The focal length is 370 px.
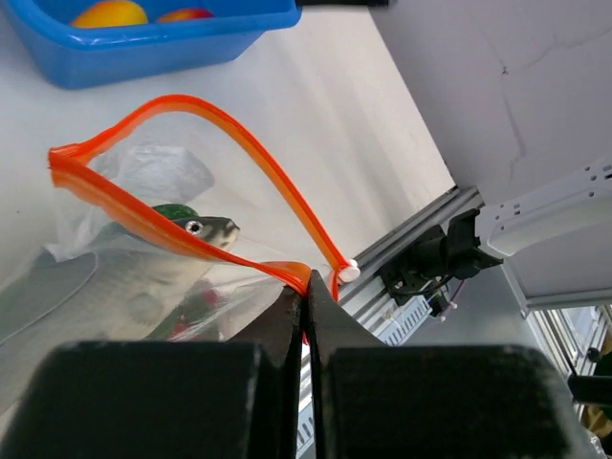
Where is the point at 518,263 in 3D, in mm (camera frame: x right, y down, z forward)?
(487, 81, 844)

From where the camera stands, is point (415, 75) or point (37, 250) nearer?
point (37, 250)

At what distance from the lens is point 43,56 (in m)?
0.334

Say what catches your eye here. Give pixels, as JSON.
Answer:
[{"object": "zipper", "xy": [182, 233]}, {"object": "grey fish", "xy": [204, 229]}]

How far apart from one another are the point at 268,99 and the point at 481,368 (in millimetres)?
561

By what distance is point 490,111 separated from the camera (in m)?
0.774

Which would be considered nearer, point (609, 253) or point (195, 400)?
point (195, 400)

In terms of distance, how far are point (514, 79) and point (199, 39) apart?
0.635 metres

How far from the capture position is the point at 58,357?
3.3 cm

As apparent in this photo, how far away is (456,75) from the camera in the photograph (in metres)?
0.791

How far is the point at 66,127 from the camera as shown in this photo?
1.240 ft

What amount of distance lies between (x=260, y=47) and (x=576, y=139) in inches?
23.72

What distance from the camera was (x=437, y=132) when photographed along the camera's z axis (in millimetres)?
849

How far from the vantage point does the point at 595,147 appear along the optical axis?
26.49 inches

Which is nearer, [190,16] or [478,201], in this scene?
[190,16]

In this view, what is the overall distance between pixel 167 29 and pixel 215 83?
16.8 cm

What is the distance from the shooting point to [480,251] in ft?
1.761

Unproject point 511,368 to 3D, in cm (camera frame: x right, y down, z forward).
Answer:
(1.7, 1.2, 3.1)
